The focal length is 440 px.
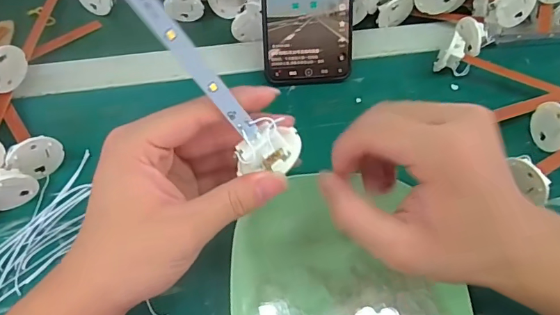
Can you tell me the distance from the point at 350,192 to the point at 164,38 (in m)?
0.122

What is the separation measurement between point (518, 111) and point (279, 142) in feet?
0.827

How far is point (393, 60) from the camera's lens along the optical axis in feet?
1.363

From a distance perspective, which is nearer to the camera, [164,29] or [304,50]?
[164,29]

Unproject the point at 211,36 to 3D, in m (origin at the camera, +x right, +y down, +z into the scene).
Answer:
(-0.073, -0.129, 0.454)

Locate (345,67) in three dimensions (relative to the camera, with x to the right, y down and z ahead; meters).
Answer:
(0.057, -0.081, 0.385)

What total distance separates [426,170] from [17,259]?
0.269 m

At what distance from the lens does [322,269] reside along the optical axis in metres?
0.304

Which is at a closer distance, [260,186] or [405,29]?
[260,186]

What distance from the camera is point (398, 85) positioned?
397 millimetres

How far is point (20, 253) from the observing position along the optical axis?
0.976 feet

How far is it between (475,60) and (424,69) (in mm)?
43

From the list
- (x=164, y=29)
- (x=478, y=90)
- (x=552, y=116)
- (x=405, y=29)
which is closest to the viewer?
(x=164, y=29)

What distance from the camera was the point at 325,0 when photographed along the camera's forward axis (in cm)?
36.3

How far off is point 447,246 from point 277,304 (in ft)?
0.407

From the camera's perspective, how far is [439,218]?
209mm

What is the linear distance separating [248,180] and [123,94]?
0.714 ft

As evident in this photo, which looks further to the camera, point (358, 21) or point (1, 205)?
point (358, 21)

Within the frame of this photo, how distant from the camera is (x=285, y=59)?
1.239ft

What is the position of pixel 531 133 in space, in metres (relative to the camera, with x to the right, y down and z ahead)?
(0.209, -0.022, 0.375)

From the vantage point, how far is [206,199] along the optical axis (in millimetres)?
219

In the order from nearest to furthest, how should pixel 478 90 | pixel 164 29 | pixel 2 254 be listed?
pixel 164 29 → pixel 2 254 → pixel 478 90

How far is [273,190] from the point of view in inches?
8.79
